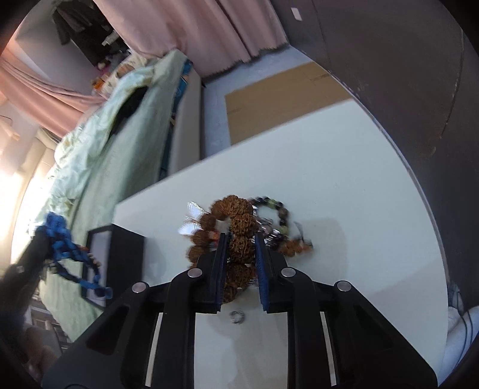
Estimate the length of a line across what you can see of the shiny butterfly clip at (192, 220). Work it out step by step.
Physical size ≈ 3.8 cm
Edge pixels: (187, 235), (198, 205)
Apparent size = √((198 − 187)² + (235 − 205)²) = 32 px
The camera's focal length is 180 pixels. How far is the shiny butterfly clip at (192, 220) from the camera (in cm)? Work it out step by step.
Distance from the camera = focal length × physical size ÷ apparent size = 180 × 3.8 ÷ 32 = 21.4 cm
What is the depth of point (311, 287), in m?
0.069
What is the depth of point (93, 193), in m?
0.444
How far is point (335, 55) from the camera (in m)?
0.650
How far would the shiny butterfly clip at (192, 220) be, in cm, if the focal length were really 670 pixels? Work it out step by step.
Distance from the camera = focal length × physical size ÷ apparent size = 670 × 3.8 ÷ 32 = 79.6 cm
